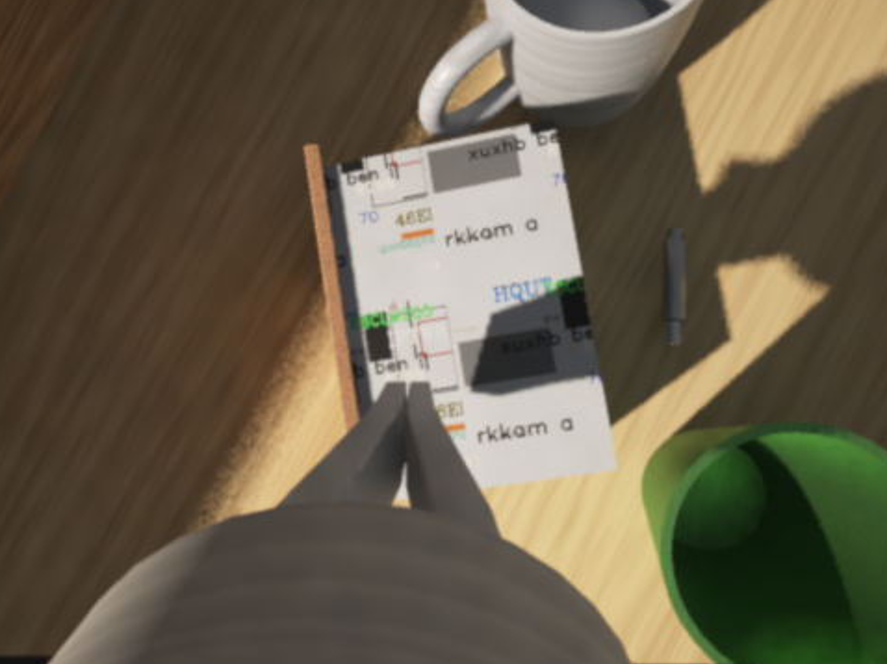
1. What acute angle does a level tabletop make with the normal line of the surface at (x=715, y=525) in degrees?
90
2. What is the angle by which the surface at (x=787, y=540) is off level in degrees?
83
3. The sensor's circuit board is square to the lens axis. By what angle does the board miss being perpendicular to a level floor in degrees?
81
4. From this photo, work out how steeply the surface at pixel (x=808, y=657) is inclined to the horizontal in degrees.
83
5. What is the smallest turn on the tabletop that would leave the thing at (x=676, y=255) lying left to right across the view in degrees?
88
